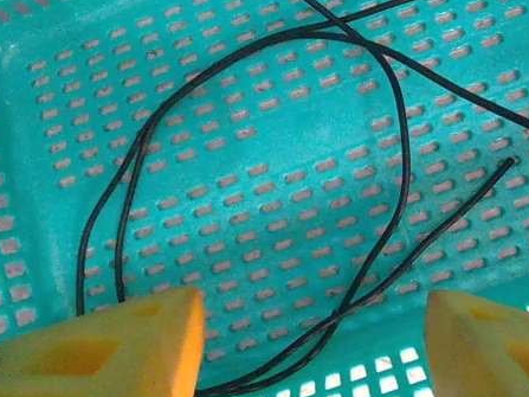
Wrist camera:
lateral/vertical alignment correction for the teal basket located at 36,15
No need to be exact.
5in left, 1in up
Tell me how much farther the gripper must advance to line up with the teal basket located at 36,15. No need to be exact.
6in
